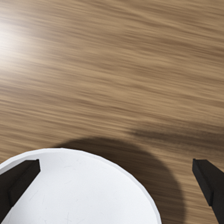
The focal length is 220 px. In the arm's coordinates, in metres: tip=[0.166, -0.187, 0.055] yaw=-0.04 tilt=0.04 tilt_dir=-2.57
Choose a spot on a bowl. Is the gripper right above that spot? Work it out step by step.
Bowl: pixel (78, 191)
Spot straight below the gripper: (124, 125)
Gap right in the image ≈ -0.041 m
Gap up in the image ≈ -0.062 m
Image right, in the arm's axes = (cos(yaw), sin(yaw)) = (cos(-0.04), sin(-0.04)) = (0.999, -0.040)
Image up, in the arm's axes = (-sin(yaw), cos(yaw)) = (0.040, 0.999)
Move = gap right * image right + gap up * image up = -0.041 * (0.999, -0.040) + (-0.062) * (0.040, 0.999) = (-0.043, -0.060) m
Goal = tip + move = (0.166, -0.187) + (-0.043, -0.060) = (0.123, -0.247) m
Distance to move = sqrt((-0.043)^2 + (-0.060)^2) = 0.074 m
Lined up (within 0.02 m)? 0.074 >= 0.02, so no
